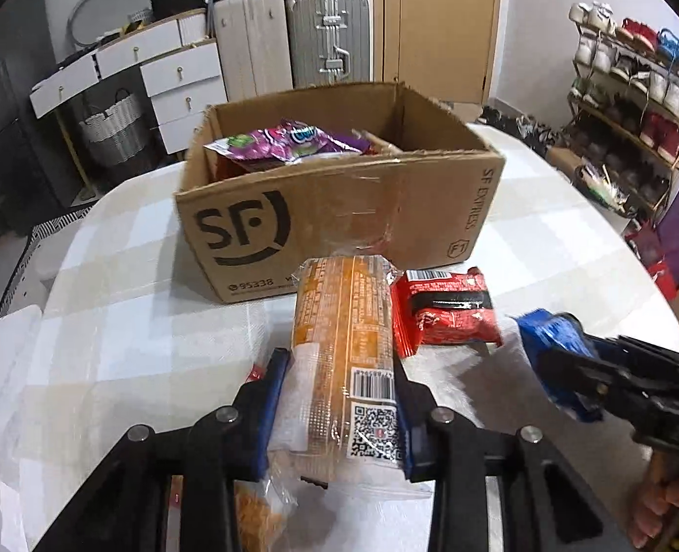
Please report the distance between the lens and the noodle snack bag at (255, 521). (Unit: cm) 8.6 cm
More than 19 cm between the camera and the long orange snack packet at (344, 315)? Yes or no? no
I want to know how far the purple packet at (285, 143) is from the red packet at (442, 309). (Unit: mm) 152 mm
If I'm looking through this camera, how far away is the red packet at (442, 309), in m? 0.183 m
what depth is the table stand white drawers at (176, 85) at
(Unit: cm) 100.2 cm
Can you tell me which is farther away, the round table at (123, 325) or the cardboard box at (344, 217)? the round table
